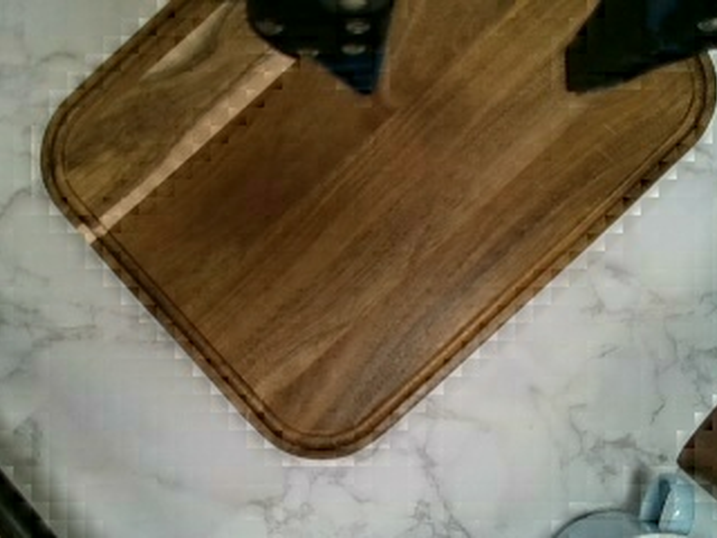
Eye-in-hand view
(1) If I'm looking through this camera, how far away is the point at (668,323)? Reply in plain English.
Solution: Depth: 46.4 cm.
(2) Find the depth of the tray @ (357,258). Reply in plain English.
Solution: Its depth is about 45.8 cm.
(3) Looking at this photo, what's the depth of the point at (440,501)? Reply in plain English.
Solution: Maybe 45.5 cm.
